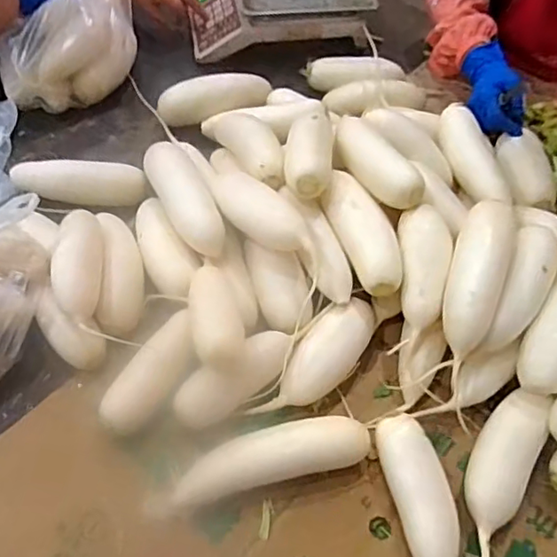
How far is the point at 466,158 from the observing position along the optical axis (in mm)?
823

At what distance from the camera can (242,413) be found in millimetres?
627

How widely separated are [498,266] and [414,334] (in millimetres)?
116

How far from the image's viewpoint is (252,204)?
2.315 ft

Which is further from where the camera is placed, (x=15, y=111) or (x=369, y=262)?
(x=15, y=111)

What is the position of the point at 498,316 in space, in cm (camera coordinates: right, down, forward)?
(23.8, 4.4, 65.1)

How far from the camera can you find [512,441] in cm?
63.2

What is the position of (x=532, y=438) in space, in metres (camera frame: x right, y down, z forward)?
(0.271, 0.175, 0.634)

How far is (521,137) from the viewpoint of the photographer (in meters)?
0.920

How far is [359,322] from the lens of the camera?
70.0 cm

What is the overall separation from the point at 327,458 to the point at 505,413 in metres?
0.208

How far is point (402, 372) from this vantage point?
2.286 ft

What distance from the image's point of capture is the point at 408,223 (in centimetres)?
71.5

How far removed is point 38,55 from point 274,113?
380 millimetres

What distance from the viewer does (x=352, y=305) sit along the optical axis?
0.702 metres

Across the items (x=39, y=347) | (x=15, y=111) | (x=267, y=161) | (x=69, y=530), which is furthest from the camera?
(x=15, y=111)

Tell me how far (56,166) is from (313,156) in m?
0.381

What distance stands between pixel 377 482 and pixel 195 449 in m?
0.208

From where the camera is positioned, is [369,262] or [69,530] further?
[369,262]

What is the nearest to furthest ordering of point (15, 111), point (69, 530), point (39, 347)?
1. point (69, 530)
2. point (39, 347)
3. point (15, 111)

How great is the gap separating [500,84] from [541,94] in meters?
0.199

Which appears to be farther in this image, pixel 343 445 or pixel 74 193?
pixel 74 193

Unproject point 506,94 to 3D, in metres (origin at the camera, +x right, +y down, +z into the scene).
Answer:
(0.335, -0.271, 0.910)
